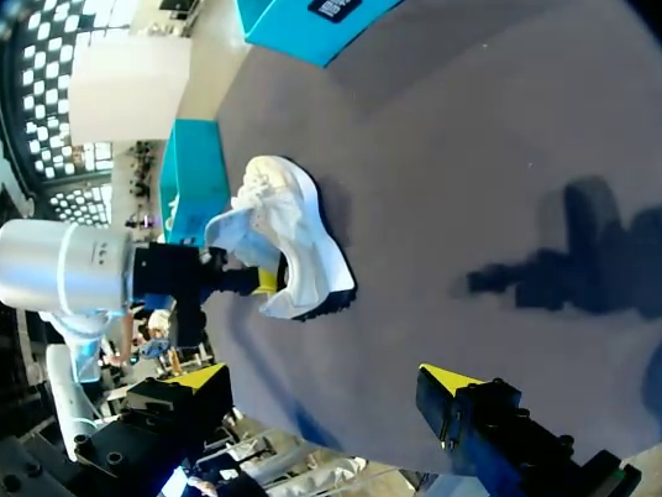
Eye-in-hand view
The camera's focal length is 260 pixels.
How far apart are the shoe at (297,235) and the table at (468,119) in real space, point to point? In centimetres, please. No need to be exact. Roughly 25 cm.
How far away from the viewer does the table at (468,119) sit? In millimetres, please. Roughly 215 mm.
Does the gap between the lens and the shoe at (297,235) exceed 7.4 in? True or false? True.
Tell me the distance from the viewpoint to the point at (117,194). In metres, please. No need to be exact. Roughly 5.51 m.
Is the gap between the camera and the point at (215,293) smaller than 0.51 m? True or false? False.
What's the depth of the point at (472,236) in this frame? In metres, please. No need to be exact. Roughly 0.23 m.
